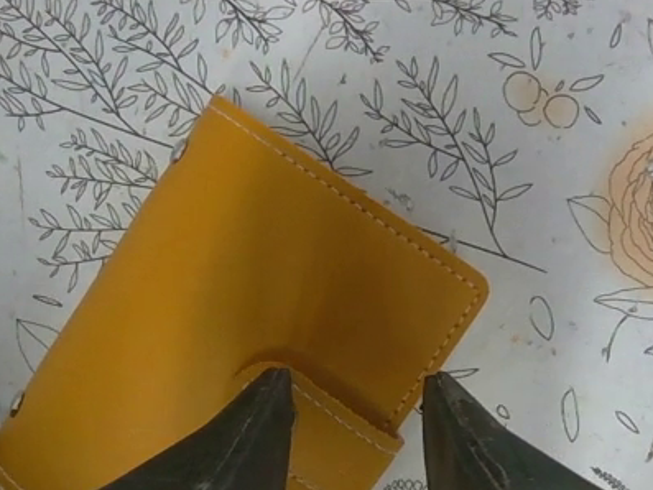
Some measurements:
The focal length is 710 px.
[INFO] camera depth of the spot at (x=589, y=459) (cm): 16.6
[INFO] the spot at (x=372, y=148) distance from lens (cm): 17.5
[INFO] the spot at (x=214, y=216) camera range (cm): 16.1
[INFO] the spot at (x=316, y=268) depth from viewpoint (cm): 15.6
[INFO] the spot at (x=354, y=46) camera depth (cm): 17.6
[INFO] the spot at (x=581, y=142) camera range (cm): 16.9
